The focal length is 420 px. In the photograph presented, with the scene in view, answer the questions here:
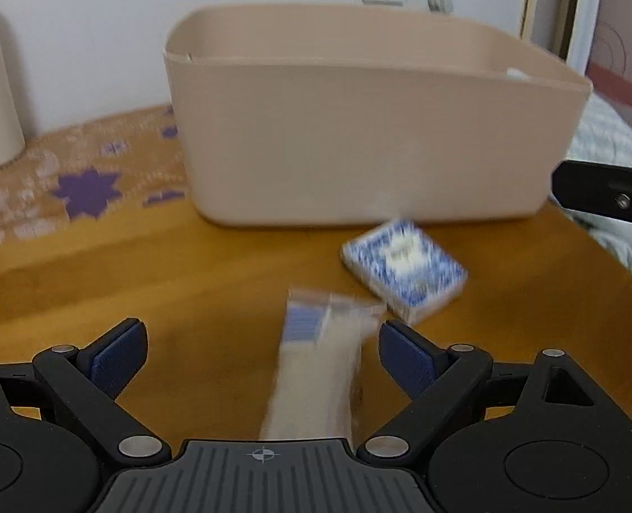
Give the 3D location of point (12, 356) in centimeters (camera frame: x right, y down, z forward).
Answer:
(-16.2, 5.8, 18.0)

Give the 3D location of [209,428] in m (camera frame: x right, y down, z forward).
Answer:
(-0.045, 0.078, 0.171)

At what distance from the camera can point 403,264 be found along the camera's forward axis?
0.238m

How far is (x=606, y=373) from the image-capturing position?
0.661ft

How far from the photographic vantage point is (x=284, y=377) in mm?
194

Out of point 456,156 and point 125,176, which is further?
point 125,176

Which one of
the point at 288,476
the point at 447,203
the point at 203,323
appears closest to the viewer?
the point at 288,476

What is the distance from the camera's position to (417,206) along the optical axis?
26.6 centimetres

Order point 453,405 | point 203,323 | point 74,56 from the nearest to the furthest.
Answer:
point 453,405 → point 203,323 → point 74,56

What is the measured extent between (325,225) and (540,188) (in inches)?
6.48

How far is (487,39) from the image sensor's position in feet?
1.147

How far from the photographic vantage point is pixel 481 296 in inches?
9.56

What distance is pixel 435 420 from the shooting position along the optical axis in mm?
73

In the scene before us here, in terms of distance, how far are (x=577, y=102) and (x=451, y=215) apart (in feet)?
0.393

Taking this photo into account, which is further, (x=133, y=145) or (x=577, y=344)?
(x=133, y=145)

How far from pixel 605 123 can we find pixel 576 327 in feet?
0.969

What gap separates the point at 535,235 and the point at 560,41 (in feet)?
2.032

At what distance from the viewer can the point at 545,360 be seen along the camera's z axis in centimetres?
9.2

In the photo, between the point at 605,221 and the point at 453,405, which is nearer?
the point at 453,405

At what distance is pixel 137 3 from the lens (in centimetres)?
34.4

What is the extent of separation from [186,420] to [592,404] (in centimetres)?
16.0

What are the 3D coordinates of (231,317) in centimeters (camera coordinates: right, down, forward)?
(-4.5, 3.3, 22.0)

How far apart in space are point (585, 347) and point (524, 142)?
0.133 metres
